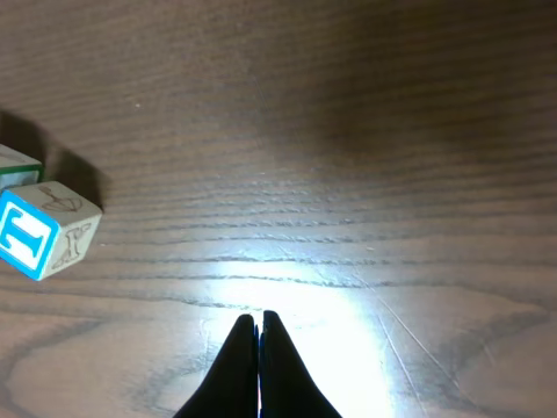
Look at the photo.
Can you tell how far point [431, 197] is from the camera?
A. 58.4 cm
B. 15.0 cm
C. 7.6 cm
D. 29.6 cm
B.
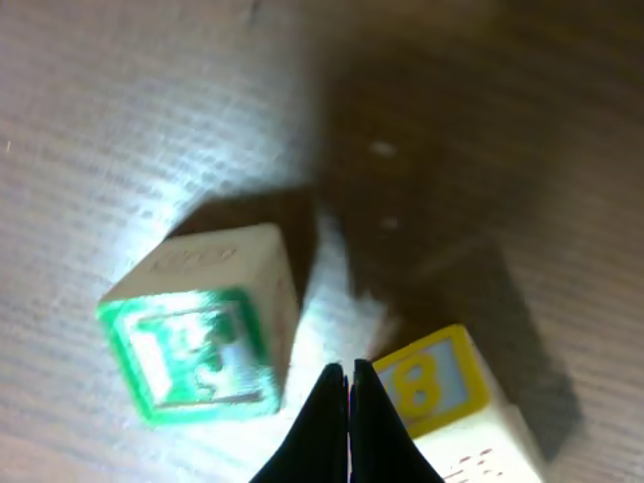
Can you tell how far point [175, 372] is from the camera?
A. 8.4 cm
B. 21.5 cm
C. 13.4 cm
A.
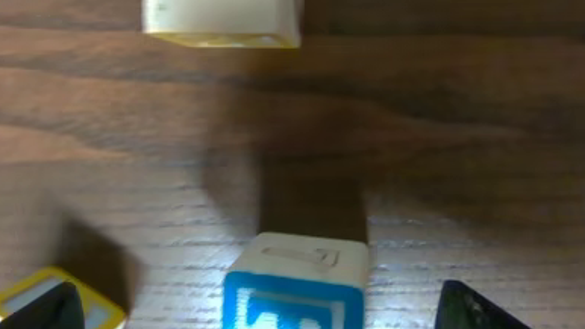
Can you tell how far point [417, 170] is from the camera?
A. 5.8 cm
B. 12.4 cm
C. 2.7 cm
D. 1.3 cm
B.
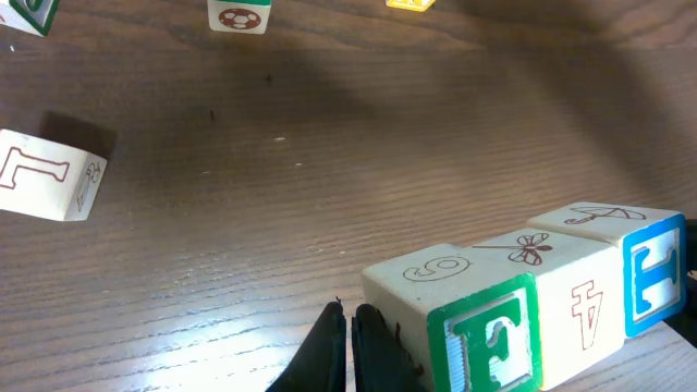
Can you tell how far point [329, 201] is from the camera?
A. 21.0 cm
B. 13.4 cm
A.
